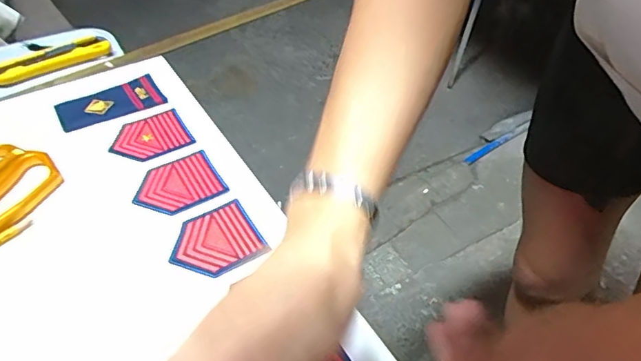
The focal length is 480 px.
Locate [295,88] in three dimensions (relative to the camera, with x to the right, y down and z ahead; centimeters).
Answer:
(-8.7, -32.8, 171.7)

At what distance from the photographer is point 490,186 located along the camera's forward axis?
4.698 ft

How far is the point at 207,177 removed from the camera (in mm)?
430

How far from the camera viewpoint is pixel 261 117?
63.11 inches

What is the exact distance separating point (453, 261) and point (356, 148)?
1069mm

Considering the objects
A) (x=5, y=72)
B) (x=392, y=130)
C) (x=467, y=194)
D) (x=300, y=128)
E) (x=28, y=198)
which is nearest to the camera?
(x=392, y=130)

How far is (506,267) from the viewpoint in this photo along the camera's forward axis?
1195mm

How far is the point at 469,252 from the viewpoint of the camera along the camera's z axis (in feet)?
4.21

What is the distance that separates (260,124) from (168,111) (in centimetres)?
109.4

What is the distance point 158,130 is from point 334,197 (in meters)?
0.27

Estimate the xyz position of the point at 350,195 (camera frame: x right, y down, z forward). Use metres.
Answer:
(0.018, 0.009, 0.277)

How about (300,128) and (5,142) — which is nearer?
(5,142)

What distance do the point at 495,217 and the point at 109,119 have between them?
44.53 inches

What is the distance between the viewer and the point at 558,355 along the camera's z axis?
0.24 m

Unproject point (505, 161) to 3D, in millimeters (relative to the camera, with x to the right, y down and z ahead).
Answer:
(582, -59, 1470)

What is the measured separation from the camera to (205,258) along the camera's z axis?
36.7cm

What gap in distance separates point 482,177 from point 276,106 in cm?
71.6

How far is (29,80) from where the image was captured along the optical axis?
552 mm

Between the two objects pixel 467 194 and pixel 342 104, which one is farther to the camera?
pixel 467 194

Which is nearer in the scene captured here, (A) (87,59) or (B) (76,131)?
(B) (76,131)

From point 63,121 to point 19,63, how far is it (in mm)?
133

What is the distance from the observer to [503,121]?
1.59 meters

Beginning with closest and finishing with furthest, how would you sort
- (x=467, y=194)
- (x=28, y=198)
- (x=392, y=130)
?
(x=392, y=130) → (x=28, y=198) → (x=467, y=194)
